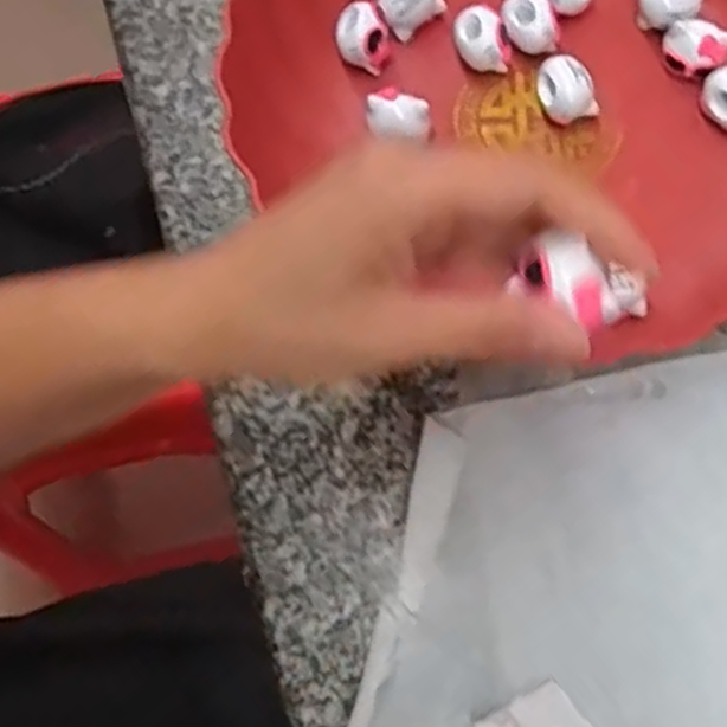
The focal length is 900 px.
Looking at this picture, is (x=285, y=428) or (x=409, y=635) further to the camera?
(x=285, y=428)

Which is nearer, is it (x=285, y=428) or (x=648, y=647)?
(x=648, y=647)

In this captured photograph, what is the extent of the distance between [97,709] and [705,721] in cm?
25.7

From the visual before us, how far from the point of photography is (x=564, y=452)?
328 millimetres

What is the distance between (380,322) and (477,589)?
0.424 feet

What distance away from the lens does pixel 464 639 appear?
31.0 cm

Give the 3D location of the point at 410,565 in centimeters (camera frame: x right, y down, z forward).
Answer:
(1.7, 7.3, 32.1)

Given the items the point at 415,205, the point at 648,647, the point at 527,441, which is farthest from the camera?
the point at 527,441

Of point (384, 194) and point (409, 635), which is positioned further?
point (409, 635)

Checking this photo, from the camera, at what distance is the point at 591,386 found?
0.34 meters

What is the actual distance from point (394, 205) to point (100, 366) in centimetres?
10.0

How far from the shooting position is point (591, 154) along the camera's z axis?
375 mm

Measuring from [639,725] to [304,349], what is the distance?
17.4cm

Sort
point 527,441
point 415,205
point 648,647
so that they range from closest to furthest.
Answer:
point 415,205 < point 648,647 < point 527,441

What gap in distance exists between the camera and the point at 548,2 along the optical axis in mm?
378

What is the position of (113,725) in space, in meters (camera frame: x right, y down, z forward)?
(-0.106, 0.155, 0.392)

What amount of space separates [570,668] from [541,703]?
1.6cm

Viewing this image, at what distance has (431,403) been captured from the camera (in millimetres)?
345

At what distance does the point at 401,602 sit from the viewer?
0.32m

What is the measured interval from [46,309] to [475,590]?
0.17 metres

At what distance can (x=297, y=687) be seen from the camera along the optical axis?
31.3cm

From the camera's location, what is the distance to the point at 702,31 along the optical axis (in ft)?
1.21

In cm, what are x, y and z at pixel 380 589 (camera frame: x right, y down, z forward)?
(0.7, 8.1, 31.9)
